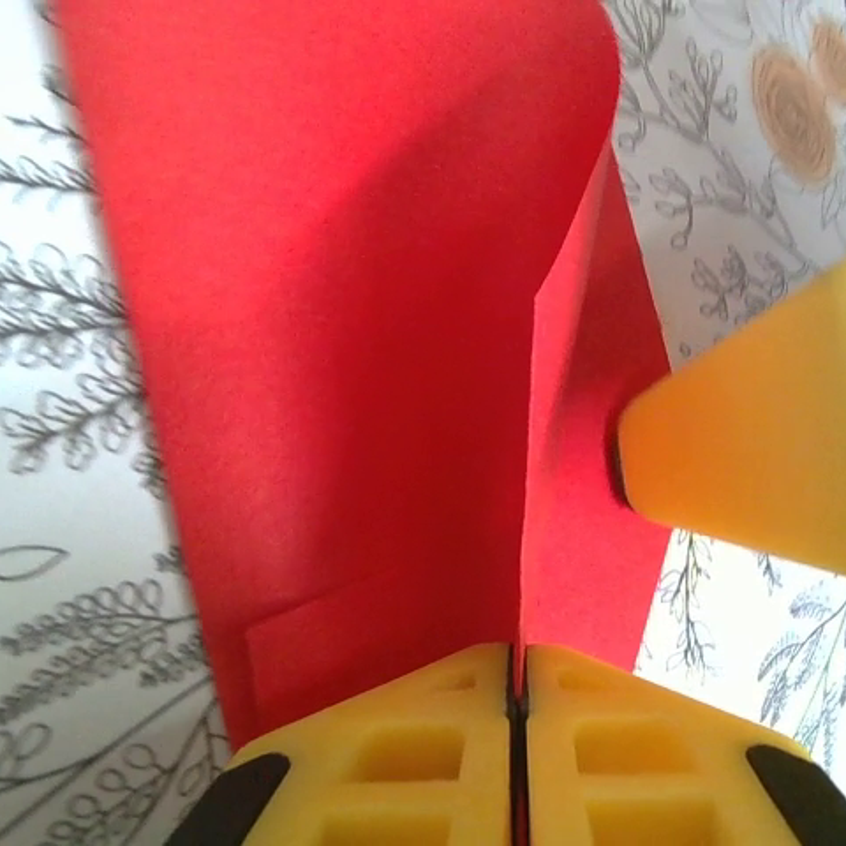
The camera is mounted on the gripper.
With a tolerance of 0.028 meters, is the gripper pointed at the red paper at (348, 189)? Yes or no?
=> no
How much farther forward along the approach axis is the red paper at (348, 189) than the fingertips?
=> 35 millimeters
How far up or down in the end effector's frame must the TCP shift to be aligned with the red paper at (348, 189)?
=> 59 millimeters up
